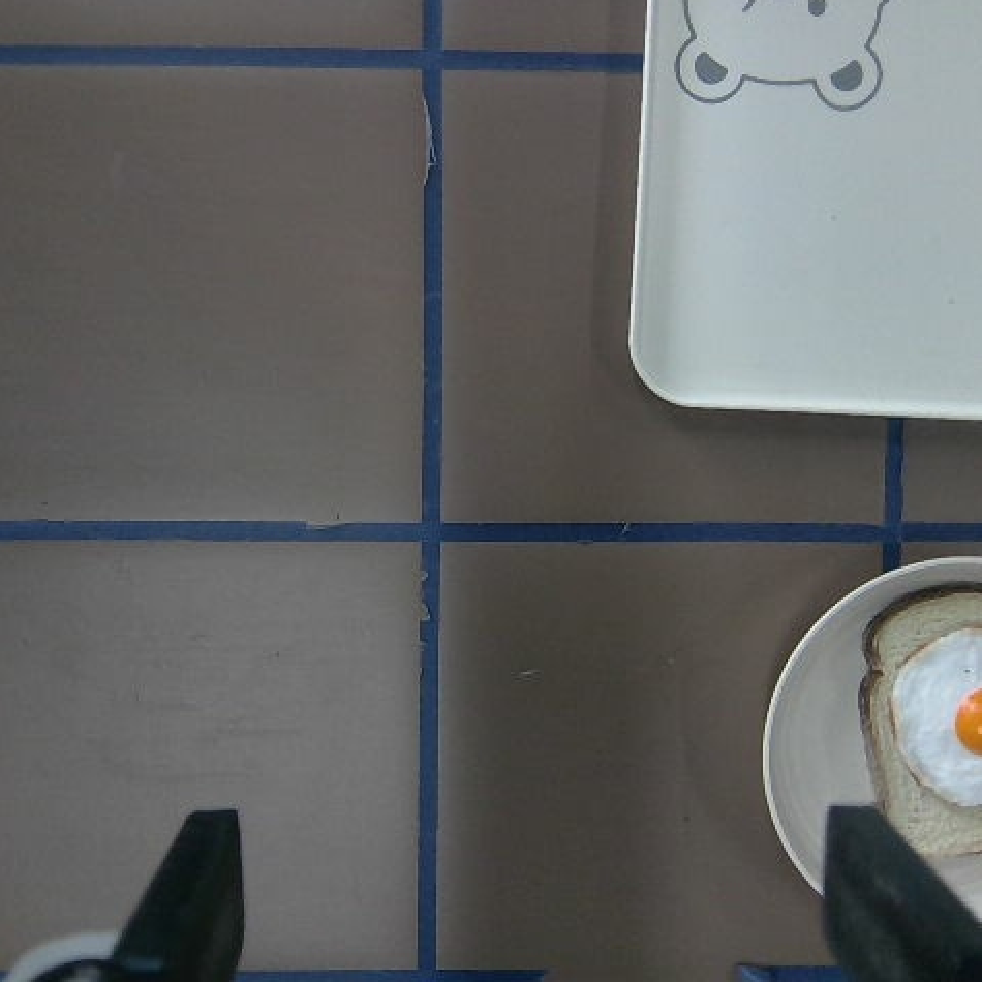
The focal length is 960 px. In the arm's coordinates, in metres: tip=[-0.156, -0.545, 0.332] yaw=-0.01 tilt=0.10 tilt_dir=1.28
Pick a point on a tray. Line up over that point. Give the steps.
Tray: at (873, 176)
Where the gripper would land: (462, 593)
Offset right in the image ≈ 0.213 m
Offset up in the image ≈ 0.207 m
Image right, in the arm's axes = (cos(yaw), sin(yaw)) = (cos(-0.01), sin(-0.01)) = (1.000, -0.010)
Image up, in the arm's axes = (-sin(yaw), cos(yaw)) = (0.010, 1.000)
Move = offset right × image right + offset up × image up = 0.213 × (1.000, -0.010) + 0.207 × (0.010, 1.000) = (0.215, 0.205) m
New position = tip + move = (-0.156, -0.545) + (0.215, 0.205) = (0.059, -0.340) m
Length of the move = √(0.215² + 0.205²) = 0.297 m
Lined up before moving (within 0.02 m)? 0.297 ≥ 0.02, so no
